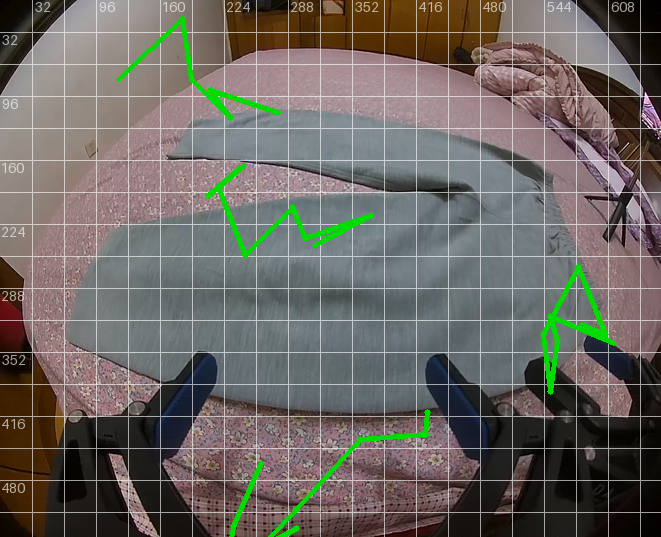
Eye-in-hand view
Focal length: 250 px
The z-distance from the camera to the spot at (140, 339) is 16.9 centimetres.
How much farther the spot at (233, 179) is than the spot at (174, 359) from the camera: 9.9 centimetres.
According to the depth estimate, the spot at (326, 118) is 35.7 centimetres from the camera.
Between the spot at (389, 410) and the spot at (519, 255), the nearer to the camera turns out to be the spot at (389, 410).
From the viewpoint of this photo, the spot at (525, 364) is 16.3 centimetres away.
